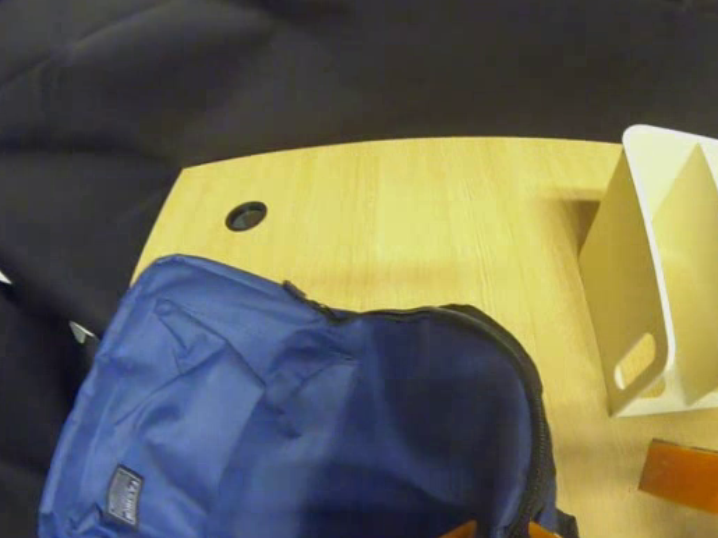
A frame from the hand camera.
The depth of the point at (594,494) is 12 inches.
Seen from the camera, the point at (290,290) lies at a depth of 14 inches.
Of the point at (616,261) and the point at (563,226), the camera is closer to the point at (616,261).
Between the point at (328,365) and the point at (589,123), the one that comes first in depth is the point at (328,365).
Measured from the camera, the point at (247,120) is 23 inches away.
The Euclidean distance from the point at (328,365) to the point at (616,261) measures 11 inches.
